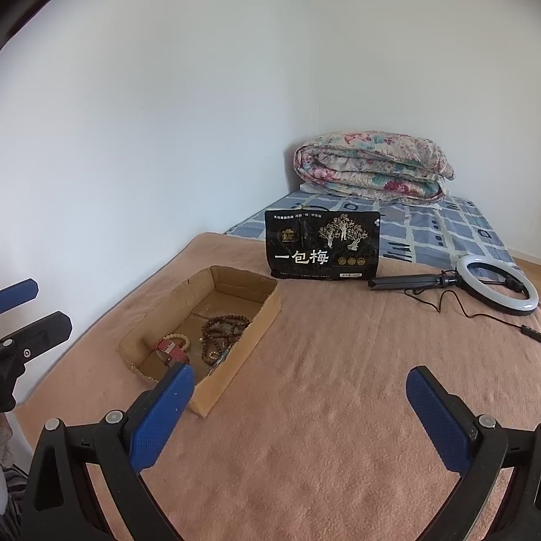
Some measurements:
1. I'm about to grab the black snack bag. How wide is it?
Around 0.146 metres
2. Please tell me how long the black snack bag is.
Around 0.234 metres
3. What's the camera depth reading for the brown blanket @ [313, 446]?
Around 0.263 metres
